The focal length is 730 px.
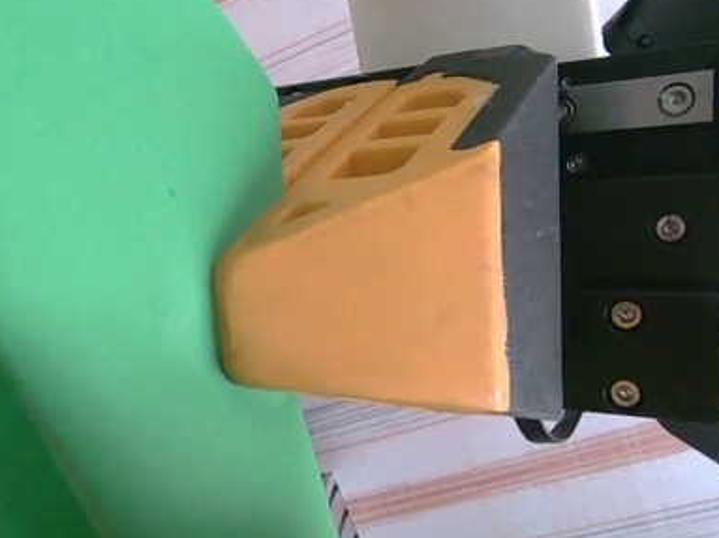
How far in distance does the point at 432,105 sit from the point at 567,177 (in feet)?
0.13

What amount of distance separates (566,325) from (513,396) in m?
0.05

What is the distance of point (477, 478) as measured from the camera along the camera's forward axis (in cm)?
71.8

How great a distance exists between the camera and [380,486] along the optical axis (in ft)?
2.42

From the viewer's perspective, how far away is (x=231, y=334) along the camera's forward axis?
81 mm

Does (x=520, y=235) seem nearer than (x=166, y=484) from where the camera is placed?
No

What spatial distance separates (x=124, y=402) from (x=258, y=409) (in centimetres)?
2.0

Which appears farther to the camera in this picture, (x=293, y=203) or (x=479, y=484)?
(x=479, y=484)

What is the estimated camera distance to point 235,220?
0.284ft

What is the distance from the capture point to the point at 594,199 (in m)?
0.14

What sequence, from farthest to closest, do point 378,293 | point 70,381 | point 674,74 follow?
1. point 674,74
2. point 378,293
3. point 70,381

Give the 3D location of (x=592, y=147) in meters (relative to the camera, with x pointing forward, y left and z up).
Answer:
(0.144, -0.043, 0.023)

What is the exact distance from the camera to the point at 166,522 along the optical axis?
0.236ft

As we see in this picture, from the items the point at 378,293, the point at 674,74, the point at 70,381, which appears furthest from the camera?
the point at 674,74

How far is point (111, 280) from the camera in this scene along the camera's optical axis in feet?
0.23

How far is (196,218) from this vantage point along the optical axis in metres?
0.08

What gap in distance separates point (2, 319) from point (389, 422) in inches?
26.66

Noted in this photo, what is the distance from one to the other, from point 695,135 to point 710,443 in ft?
0.45

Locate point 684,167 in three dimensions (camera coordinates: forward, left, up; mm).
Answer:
(138, -57, 18)

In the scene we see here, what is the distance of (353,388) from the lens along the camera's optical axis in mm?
86

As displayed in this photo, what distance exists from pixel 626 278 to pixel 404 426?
23.49 inches

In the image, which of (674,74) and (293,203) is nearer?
(293,203)

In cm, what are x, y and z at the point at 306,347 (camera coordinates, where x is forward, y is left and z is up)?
(8.4, 0.6, -0.9)
